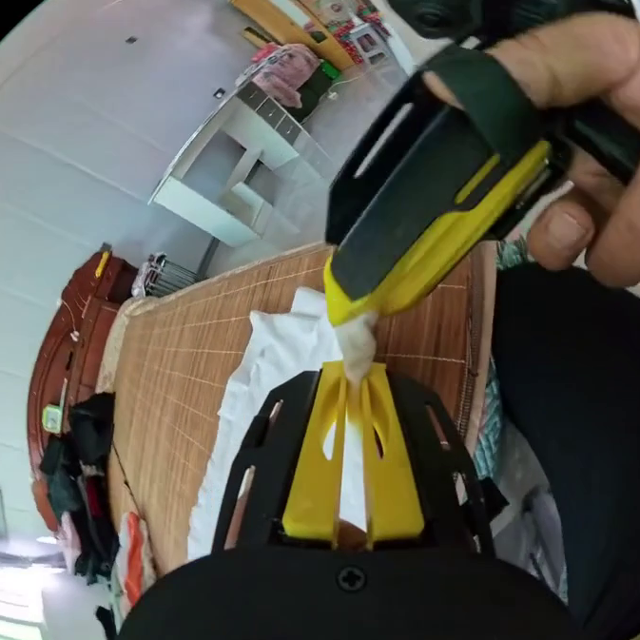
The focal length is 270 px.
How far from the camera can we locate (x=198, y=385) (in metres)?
0.684

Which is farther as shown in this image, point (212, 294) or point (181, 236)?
point (181, 236)

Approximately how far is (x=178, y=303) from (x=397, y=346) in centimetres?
104.2

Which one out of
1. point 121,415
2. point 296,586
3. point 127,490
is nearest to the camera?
point 296,586

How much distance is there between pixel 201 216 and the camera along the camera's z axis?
224.6cm

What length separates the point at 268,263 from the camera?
2.182 feet

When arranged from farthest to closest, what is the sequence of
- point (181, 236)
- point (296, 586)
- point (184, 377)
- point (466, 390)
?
point (181, 236) > point (184, 377) > point (466, 390) > point (296, 586)

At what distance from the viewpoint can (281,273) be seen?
24.21 inches

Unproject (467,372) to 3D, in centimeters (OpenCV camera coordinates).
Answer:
(15.9, 5.2, 25.9)

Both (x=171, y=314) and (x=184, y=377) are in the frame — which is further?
(x=171, y=314)

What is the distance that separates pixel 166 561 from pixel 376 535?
3.233 feet

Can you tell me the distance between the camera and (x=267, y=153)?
8.876 feet

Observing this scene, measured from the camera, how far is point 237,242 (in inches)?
102.77

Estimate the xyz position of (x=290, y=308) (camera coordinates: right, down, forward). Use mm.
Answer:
(-57, -23, 522)

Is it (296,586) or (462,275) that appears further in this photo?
(462,275)

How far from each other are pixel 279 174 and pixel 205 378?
9.509ft

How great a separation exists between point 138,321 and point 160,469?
128.7 cm

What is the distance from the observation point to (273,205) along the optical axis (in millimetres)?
2614

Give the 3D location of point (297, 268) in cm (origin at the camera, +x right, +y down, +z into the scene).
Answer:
(-5.0, -11.1, 58.1)

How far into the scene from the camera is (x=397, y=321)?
33.3cm

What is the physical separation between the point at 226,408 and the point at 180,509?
367mm

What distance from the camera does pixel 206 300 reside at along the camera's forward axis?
2.774 feet

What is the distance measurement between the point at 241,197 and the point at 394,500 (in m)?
2.751
